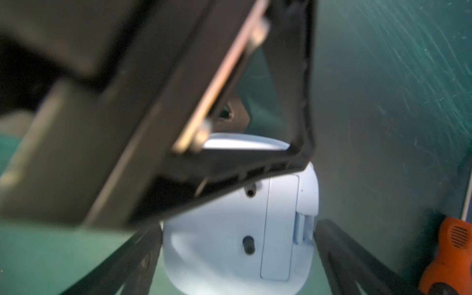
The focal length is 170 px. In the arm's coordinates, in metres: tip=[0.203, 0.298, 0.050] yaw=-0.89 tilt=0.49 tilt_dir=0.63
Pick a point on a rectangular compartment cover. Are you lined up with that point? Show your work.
Rectangular compartment cover: at (279, 230)
Where the gripper would land: (244, 234)
Gap right in the picture ≈ 0.020 m
Gap up in the picture ≈ 0.002 m
Picture right, in the arm's axes = (cos(yaw), sin(yaw)) = (cos(-0.89), sin(-0.89)) = (0.629, -0.777)
Picture up, in the arm's axes = (-sin(yaw), cos(yaw)) = (0.777, 0.629)
Move = gap right · picture right + gap up · picture up = 0.020 · (0.629, -0.777) + 0.002 · (0.777, 0.629) = (0.014, -0.014) m
New position = tip + move = (0.203, 0.298) + (0.014, -0.014) = (0.217, 0.284) m
Length of the move = √(0.014² + (-0.014)²) = 0.01980 m
Lined up (within 0.02 m)? 0.01980 < 0.02, so yes
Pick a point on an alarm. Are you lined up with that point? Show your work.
Alarm: at (229, 242)
Where the gripper would land: (244, 234)
Gap right in the picture ≈ -0.009 m
Gap up in the picture ≈ -0.004 m
Picture right, in the arm's axes = (cos(yaw), sin(yaw)) = (cos(-0.89), sin(-0.89)) = (0.629, -0.777)
Picture up, in the arm's axes = (-sin(yaw), cos(yaw)) = (0.777, 0.629)
Move = gap right · picture right + gap up · picture up = -0.009 · (0.629, -0.777) + (-0.004) · (0.777, 0.629) = (-0.009, 0.004) m
New position = tip + move = (0.203, 0.298) + (-0.009, 0.004) = (0.194, 0.302) m
Length of the move = √((-0.009)² + 0.004²) = 0.010 m
Lined up (within 0.02 m)? 0.010 < 0.02, so yes
